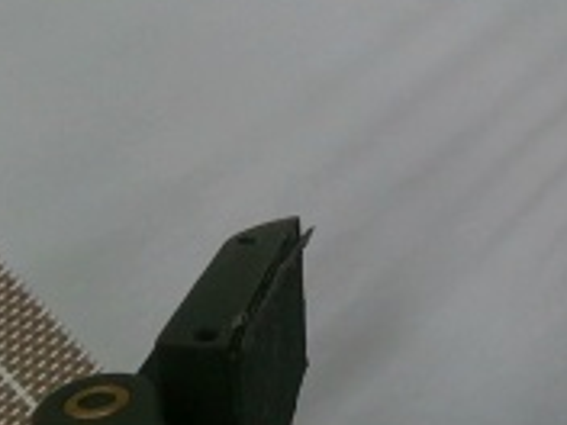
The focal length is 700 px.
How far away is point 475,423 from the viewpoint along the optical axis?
14.0cm

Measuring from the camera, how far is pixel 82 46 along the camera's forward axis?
0.166m

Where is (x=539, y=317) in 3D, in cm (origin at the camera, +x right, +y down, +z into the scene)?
(5.7, 2.3, 14.8)

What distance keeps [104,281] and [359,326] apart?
52 millimetres

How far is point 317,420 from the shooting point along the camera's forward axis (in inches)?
5.50

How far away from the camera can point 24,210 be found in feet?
0.502

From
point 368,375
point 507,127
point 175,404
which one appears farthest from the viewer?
point 507,127

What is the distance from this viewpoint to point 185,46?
16.7 centimetres

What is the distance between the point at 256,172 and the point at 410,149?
0.036 meters

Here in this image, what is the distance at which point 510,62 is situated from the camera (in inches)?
6.68

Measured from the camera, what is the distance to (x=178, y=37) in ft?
0.551

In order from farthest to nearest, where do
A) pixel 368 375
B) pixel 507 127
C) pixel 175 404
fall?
pixel 507 127 → pixel 368 375 → pixel 175 404

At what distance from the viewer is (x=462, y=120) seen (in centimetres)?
16.4

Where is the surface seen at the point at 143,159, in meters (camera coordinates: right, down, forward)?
(-0.029, -0.011, 0.158)

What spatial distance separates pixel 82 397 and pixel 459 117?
117 mm

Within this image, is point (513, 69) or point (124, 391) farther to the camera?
point (513, 69)

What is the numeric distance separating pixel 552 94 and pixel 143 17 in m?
0.099

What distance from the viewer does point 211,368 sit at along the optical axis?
0.236 feet

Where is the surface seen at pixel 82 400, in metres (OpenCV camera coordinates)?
(-0.019, 0.019, 0.073)

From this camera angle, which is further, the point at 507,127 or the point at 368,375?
the point at 507,127

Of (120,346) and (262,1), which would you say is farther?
(262,1)

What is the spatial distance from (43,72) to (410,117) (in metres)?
0.081
